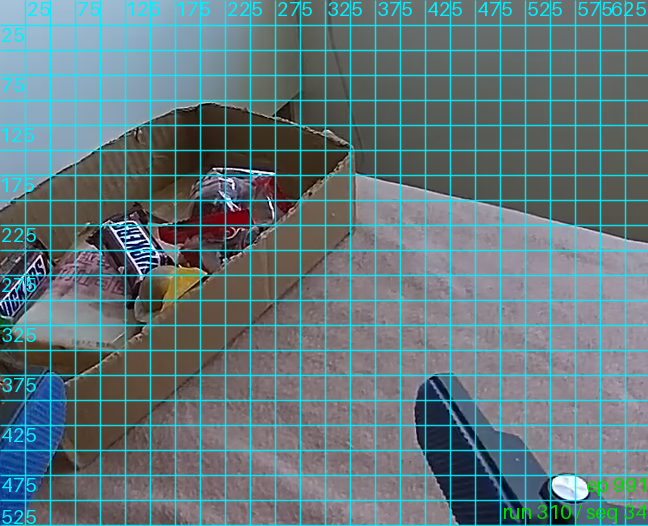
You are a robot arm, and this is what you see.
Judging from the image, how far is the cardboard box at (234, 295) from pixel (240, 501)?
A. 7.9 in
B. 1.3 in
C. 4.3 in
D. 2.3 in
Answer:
C.
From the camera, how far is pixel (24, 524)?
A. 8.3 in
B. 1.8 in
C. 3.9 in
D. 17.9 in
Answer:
A.
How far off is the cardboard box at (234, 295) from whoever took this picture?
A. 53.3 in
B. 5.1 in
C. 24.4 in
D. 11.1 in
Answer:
D.
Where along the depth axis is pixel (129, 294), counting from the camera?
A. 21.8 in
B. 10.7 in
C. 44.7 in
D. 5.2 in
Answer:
B.
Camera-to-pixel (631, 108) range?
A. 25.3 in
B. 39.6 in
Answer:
A.
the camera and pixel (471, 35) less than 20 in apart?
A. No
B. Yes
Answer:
A.
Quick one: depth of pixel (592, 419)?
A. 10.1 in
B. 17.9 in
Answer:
A.
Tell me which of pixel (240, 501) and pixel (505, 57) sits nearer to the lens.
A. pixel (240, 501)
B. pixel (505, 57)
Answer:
A.
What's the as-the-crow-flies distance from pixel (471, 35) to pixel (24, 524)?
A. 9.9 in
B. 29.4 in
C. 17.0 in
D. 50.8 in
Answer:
B.
